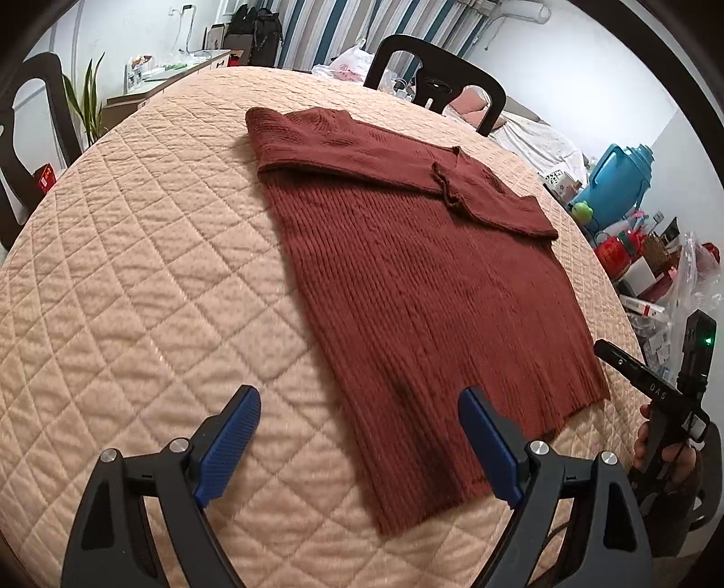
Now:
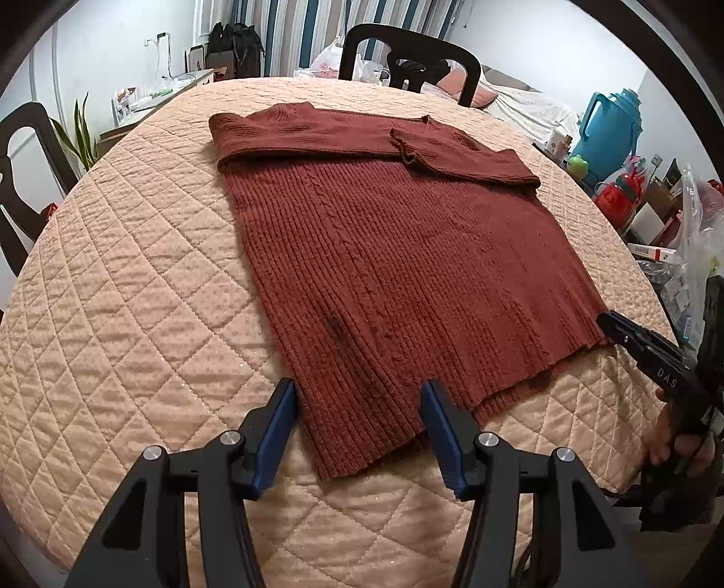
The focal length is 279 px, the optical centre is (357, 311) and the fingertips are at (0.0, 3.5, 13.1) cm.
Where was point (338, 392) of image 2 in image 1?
[400, 454]
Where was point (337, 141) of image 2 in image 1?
[384, 167]
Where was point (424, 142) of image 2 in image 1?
[462, 181]
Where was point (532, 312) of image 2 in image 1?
[549, 375]
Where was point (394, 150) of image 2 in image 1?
[437, 187]
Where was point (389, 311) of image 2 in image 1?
[443, 373]
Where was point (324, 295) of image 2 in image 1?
[389, 356]
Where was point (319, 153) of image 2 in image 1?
[368, 179]
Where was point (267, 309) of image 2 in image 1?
[334, 369]
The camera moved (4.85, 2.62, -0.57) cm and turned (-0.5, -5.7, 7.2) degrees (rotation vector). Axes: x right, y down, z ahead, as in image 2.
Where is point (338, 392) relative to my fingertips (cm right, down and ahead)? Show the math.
Same point in image 1: (400, 454)
Lens distortion: large, but it has little effect on this depth
With the camera's turn undone = (400, 454) rotated by (0.5, 5.7, -7.2) degrees = (447, 446)
Shift in x = 447 − 338 = 109 px
Pixels from centre = 447 − 357 = 90 px
Depth = (focal length × move right − pixels from centre × move ahead) / shift = (279 × 4.85 − 90 × (-0.57)) / 109 = (1353.15 − (-51.3)) / 109 = 1404.45 / 109 = 12.9 cm
Right of the camera = (x − centre x) × depth / focal length = (338 − 357) × 12.9 / 279 = -0.9 cm
Down from the camera = (y − centre y) × depth / focal length = (392 − 311) × 12.9 / 279 = 3.7 cm
Offset = (right, down, depth) − fingertips = (-0.9, 3.7, 12.9) − (0.0, 3.5, 13.1) = (-0.9, 0.2, -0.2) cm
Would the fingertips close on that exact spot? yes
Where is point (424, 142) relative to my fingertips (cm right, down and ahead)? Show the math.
Same point in image 1: (462, 181)
Lens distortion: large, but it has little effect on this depth
With the camera's turn undone = (462, 181) rotated by (0.5, 5.7, -7.2) degrees = (477, 158)
Shift in x = 477 − 424 = 53 px
Pixels from centre = 477 − 357 = 120 px
Depth = (focal length × move right − pixels from centre × move ahead) / shift = (279 × 4.85 − 120 × (-0.57)) / 53 = (1353.15 − (-68.4)) / 53 = 1421.55 / 53 = 26.8 cm
Right of the camera ≈ 7.7 cm
Down from the camera ≈ -19.2 cm
Offset = (right, down, depth) − fingertips = (7.7, -19.2, 26.8) − (0.0, 3.5, 13.1) = (7.7, -22.7, 13.7) cm
Would the fingertips close on that exact spot? no
